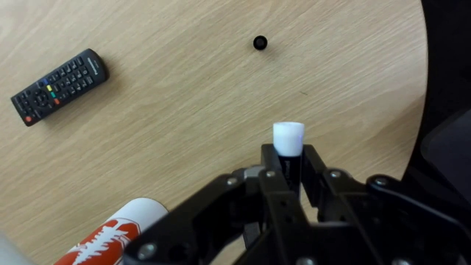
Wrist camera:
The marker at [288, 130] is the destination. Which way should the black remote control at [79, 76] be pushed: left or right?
right

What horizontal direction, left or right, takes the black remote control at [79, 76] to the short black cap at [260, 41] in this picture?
right

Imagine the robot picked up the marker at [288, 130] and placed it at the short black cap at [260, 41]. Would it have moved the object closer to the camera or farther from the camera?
farther

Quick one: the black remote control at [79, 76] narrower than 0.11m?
yep

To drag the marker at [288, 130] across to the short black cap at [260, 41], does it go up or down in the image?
up

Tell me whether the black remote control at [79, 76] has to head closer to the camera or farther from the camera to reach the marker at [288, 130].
closer

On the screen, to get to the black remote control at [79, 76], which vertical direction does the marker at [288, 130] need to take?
up

